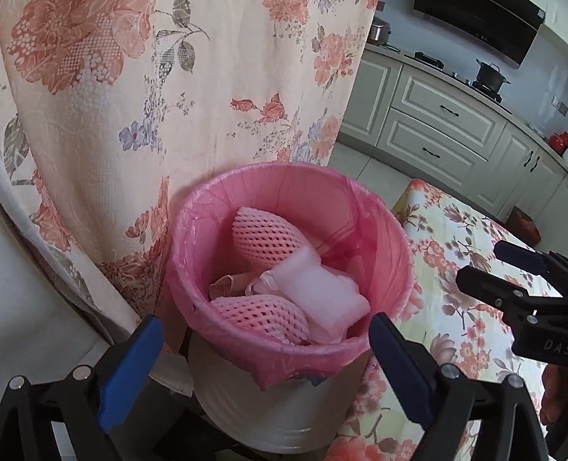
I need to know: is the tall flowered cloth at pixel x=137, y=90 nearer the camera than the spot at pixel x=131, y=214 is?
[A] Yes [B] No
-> A
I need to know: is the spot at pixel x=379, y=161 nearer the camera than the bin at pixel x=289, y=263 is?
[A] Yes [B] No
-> B
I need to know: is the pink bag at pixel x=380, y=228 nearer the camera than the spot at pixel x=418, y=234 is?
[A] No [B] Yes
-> B
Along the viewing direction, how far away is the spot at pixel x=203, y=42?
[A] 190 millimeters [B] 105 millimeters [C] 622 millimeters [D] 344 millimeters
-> A
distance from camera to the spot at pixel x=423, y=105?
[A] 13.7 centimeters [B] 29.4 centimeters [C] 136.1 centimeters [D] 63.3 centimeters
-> C
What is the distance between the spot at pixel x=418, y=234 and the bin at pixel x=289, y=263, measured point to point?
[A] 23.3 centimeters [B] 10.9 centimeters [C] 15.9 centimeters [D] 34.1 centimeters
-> A
